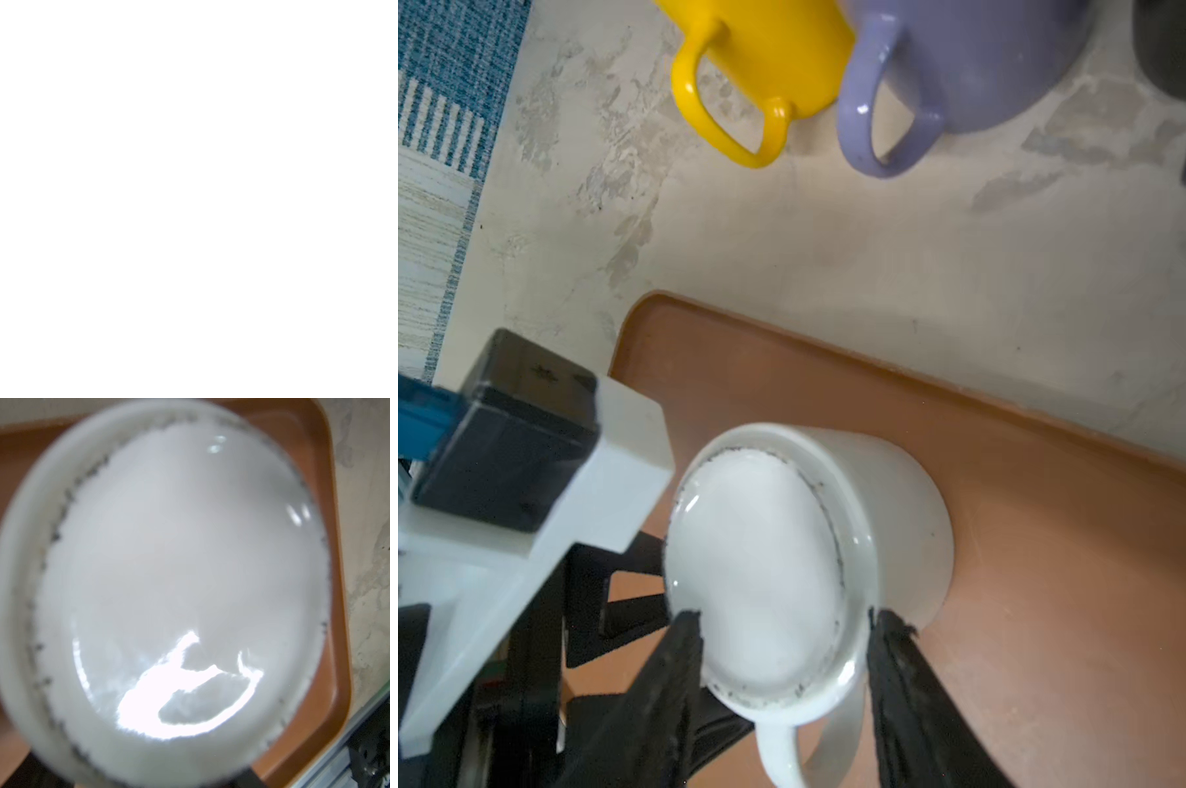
Could you estimate how far the surface at 377,737 is from the camera?
approx. 12.0 in
what is distance of the surface at 7,718 to the camera
approx. 3.5 in
Calculate the distance from the surface at 288,737 to the surface at 377,737.
approx. 5.8 in
